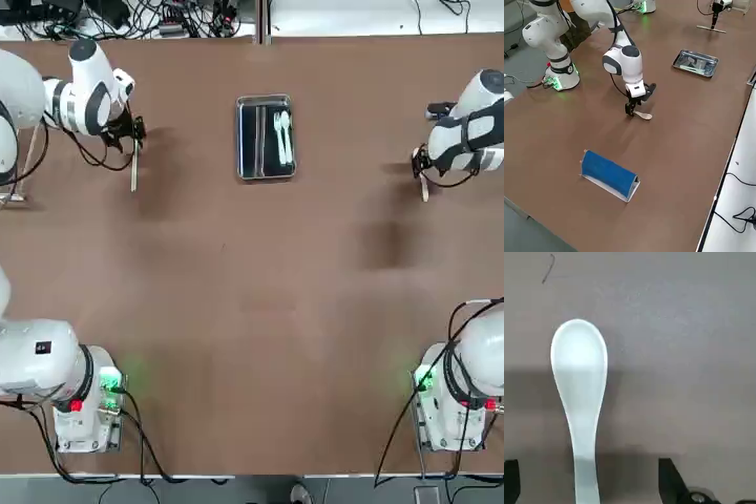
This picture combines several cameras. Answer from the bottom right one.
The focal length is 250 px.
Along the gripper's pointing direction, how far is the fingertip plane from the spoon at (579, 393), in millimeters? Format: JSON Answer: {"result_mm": 13}
